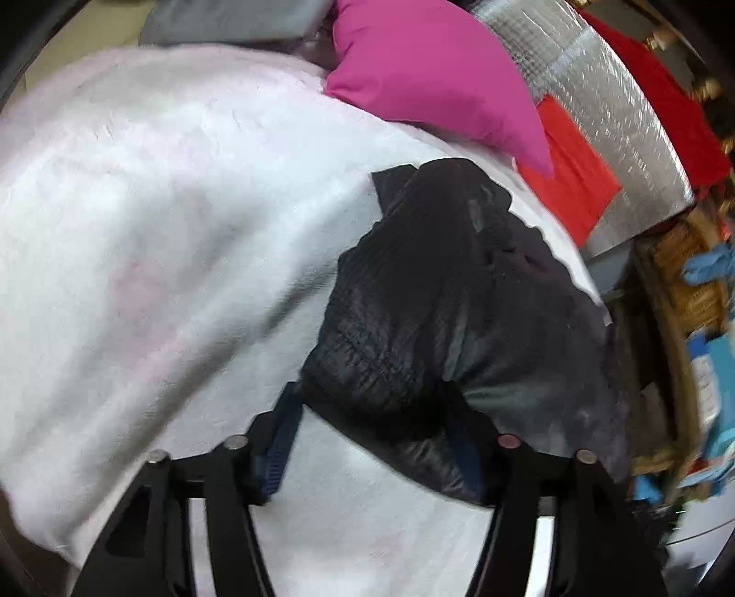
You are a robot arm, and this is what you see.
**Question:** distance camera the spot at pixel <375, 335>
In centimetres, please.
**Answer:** 10cm

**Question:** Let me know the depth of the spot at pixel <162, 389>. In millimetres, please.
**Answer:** 91mm

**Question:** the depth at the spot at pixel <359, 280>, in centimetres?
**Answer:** 10cm

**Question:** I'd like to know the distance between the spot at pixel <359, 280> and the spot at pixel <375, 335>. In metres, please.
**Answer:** 0.02m

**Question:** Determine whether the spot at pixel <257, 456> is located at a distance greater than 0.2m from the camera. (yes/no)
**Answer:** no

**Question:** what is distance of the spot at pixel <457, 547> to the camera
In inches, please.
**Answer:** 5in

